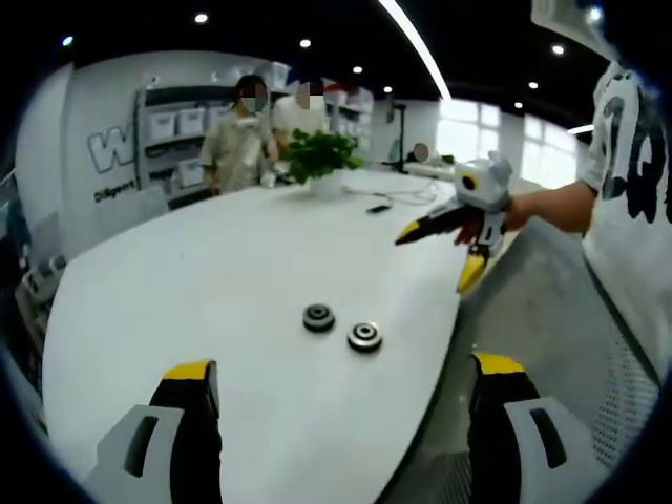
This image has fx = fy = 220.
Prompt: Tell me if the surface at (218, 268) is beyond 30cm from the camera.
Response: yes

